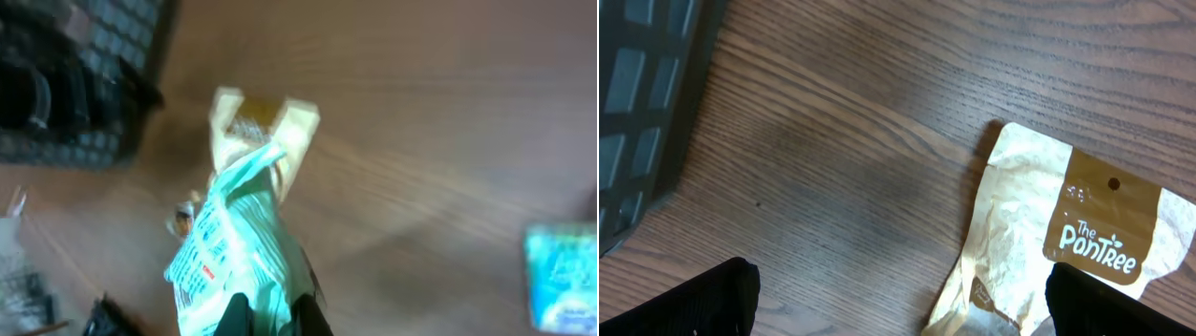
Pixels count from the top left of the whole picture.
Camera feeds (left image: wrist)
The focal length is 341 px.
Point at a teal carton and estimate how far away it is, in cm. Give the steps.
Position in the image: (571, 282)
Endpoints: (565, 223), (576, 333)
Apparent size = sqrt((576 - 565)^2 + (333 - 223)^2) = 111 px
Real size: about 8.8 cm
Depth = focal length * real size / apparent size = 341 * 8.8 / 111 = 27.0 cm
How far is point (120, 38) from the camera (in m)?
0.505
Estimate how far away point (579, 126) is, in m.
0.288
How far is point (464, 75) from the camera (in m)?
0.341
